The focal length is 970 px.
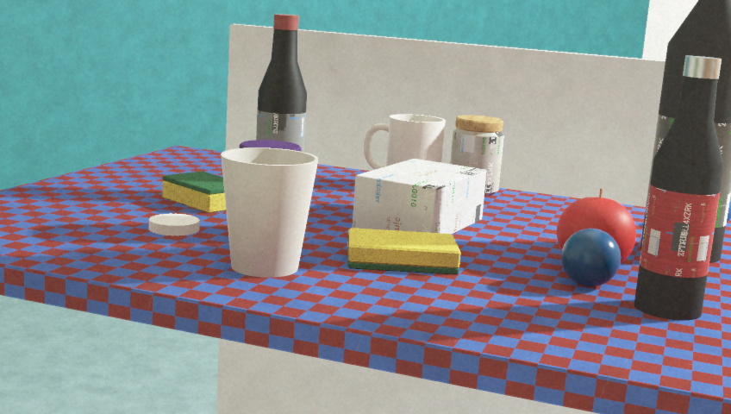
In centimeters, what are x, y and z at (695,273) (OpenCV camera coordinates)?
(29.2, 5.9, 86.1)

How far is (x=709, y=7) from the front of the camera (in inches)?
40.57

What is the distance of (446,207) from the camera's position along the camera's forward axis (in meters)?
1.092

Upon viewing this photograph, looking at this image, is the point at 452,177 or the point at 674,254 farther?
the point at 452,177

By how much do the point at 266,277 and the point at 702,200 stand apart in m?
0.397

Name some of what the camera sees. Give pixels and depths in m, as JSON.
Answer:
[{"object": "bottle", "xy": [683, 202], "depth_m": 0.846}, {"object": "cup", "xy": [267, 208], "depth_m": 0.887}]

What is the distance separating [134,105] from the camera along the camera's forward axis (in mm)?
4124

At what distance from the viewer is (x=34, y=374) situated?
2.379m

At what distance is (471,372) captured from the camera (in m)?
0.759

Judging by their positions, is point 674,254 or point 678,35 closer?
point 674,254

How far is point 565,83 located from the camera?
154.2 centimetres

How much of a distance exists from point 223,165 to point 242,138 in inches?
33.73

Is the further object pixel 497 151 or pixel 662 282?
pixel 497 151

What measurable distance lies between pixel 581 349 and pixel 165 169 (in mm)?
769

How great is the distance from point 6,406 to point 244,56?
105.0cm

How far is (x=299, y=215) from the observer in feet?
2.975

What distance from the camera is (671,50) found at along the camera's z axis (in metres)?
1.050

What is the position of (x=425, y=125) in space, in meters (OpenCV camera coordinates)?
(0.080, -0.109, 1.305)
